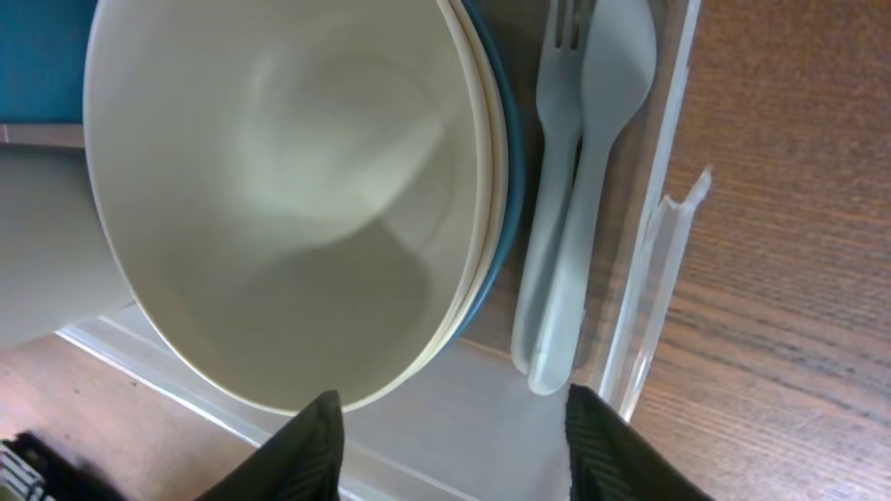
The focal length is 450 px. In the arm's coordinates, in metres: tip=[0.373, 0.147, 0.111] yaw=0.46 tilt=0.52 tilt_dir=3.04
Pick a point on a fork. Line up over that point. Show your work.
Fork: at (558, 92)
Where the gripper would land: (560, 289)
Error right in the image ≈ -0.004 m
Error up in the image ≈ 0.084 m
Image right, in the arm's axes = (cos(yaw), sin(yaw)) = (cos(0.46), sin(0.46)) = (0.896, 0.444)
Image up, in the arm's axes = (-sin(yaw), cos(yaw)) = (-0.444, 0.896)
Move = error right · image right + error up · image up = -0.004 · (0.896, 0.444) + 0.084 · (-0.444, 0.896) = (-0.041, 0.073) m
Target = tip + move = (0.373, 0.147) + (-0.041, 0.073) = (0.332, 0.220) m
Distance to move = √((-0.041)² + 0.073²) = 0.084 m
Lined up before the move (within 0.02 m)? 0.084 ≥ 0.02, so no
